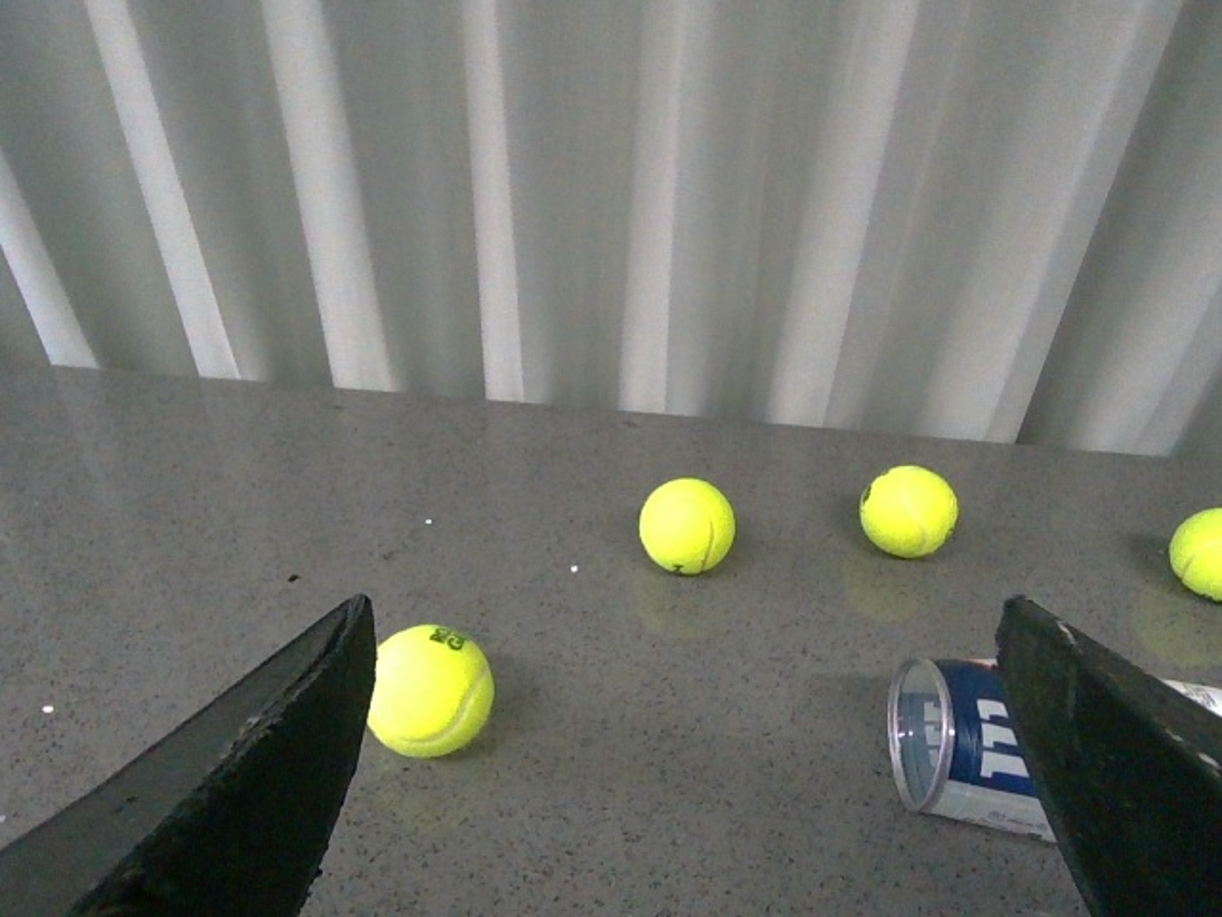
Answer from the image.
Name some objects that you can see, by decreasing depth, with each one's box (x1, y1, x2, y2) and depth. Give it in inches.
1. white curtain: [0, 0, 1222, 457]; 25.5 in
2. yellow tennis ball: [859, 466, 959, 560]; 21.5 in
3. yellow tennis ball: [1169, 508, 1222, 602]; 21.3 in
4. yellow tennis ball: [640, 478, 735, 575]; 20.3 in
5. yellow tennis ball: [367, 625, 495, 758]; 15.0 in

